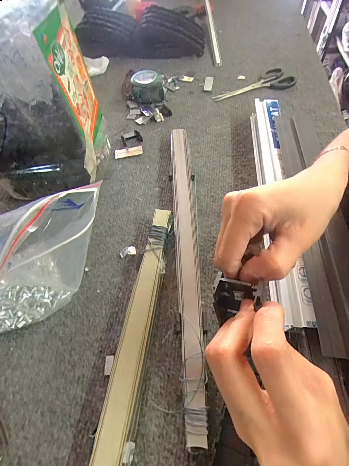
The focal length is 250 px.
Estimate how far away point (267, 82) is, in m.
0.508
